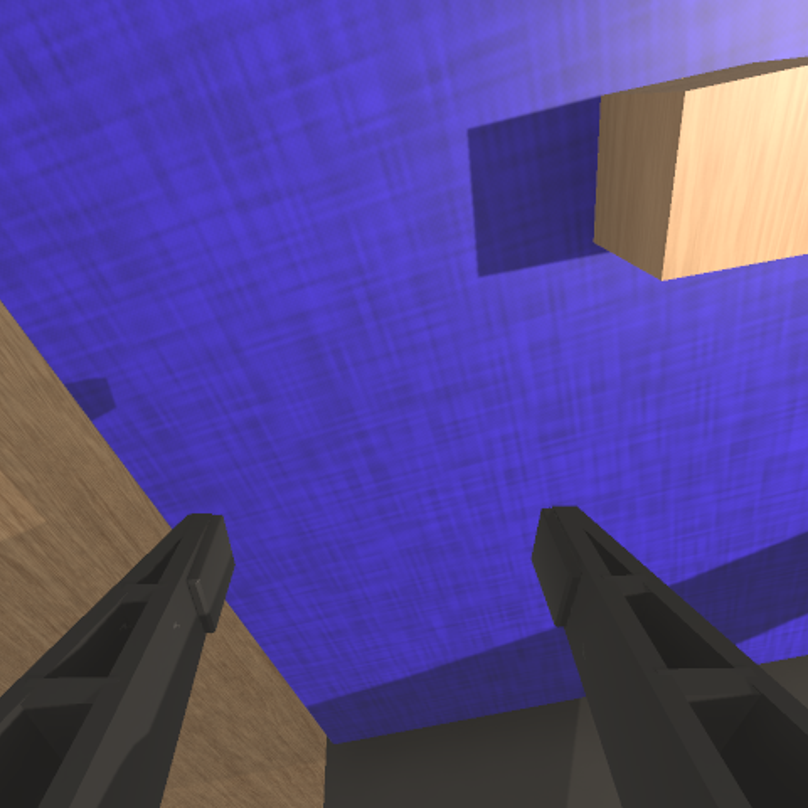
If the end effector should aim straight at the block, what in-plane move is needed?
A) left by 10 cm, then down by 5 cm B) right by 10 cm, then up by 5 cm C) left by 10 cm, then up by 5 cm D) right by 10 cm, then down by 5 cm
B
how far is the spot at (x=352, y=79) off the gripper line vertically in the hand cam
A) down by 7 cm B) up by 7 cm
B
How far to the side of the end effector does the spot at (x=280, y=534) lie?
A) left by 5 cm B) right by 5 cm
A
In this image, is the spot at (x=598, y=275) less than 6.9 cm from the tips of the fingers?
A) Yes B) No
B
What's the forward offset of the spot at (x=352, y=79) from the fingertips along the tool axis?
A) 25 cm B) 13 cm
B
